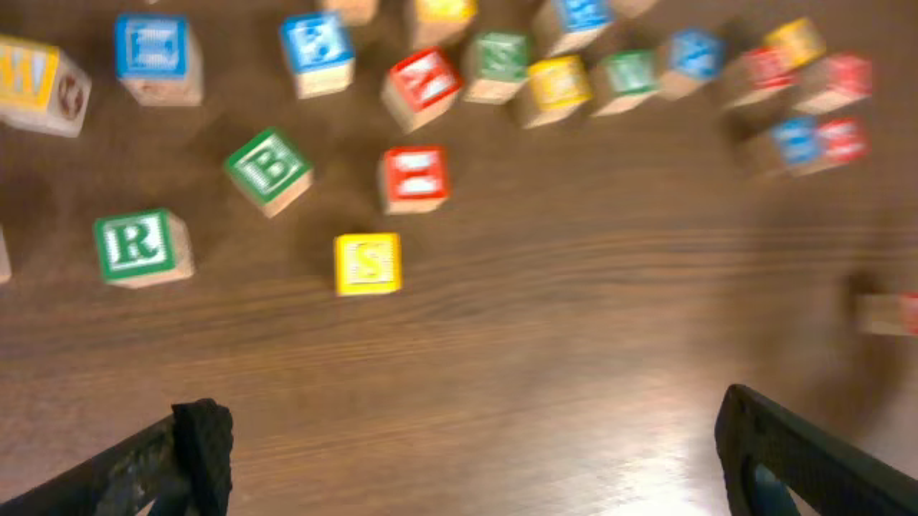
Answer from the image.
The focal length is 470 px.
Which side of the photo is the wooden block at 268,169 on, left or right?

Left.

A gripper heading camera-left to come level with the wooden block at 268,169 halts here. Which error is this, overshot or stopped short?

Stopped short.

